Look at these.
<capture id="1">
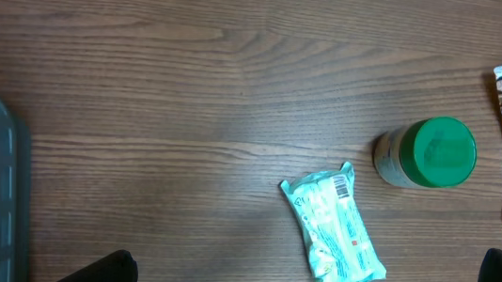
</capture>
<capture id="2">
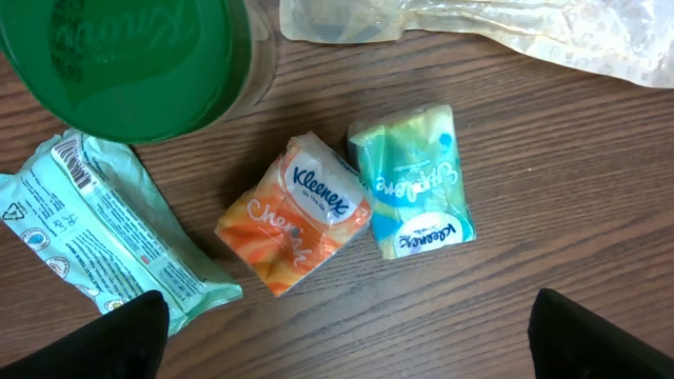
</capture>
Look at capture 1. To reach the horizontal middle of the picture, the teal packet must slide left.
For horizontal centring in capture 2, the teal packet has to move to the right.
